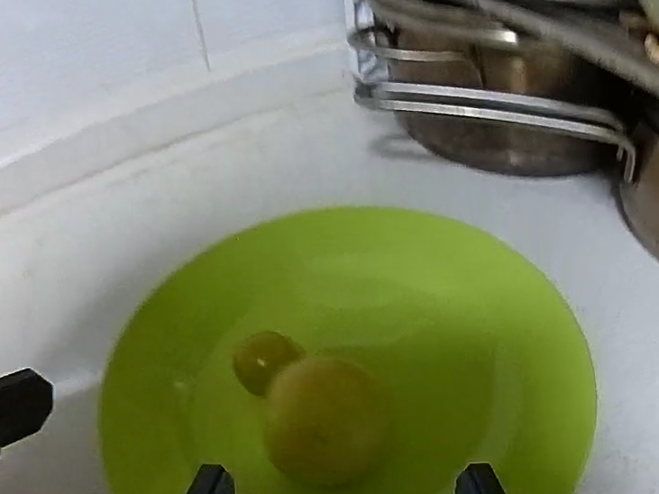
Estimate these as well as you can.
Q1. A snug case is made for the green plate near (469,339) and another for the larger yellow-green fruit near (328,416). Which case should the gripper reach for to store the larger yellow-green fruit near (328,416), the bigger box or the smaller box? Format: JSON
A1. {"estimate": "the smaller box"}

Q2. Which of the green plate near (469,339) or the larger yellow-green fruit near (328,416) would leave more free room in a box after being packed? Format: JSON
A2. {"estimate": "the larger yellow-green fruit"}

